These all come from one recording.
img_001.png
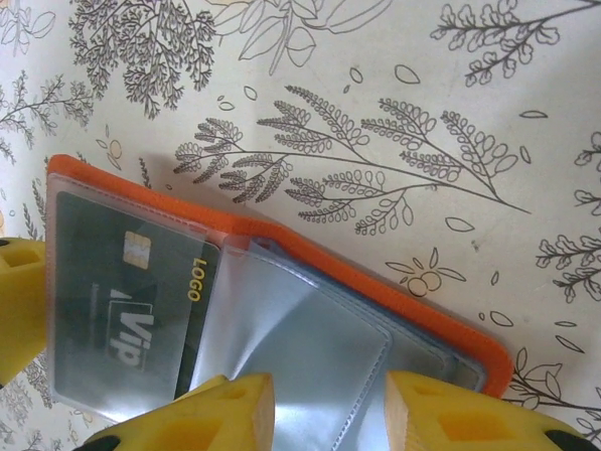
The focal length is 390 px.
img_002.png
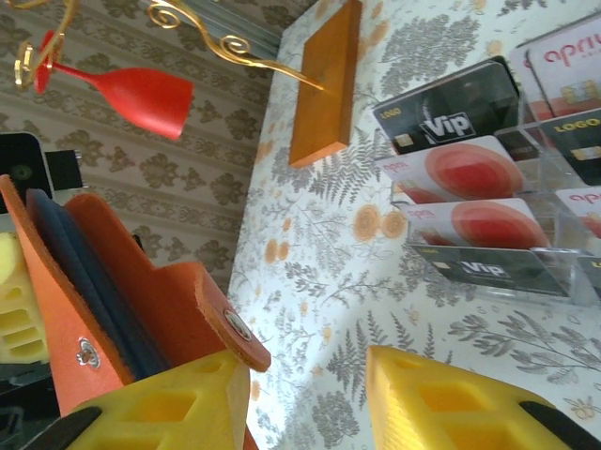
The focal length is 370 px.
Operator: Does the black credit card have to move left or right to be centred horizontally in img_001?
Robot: right
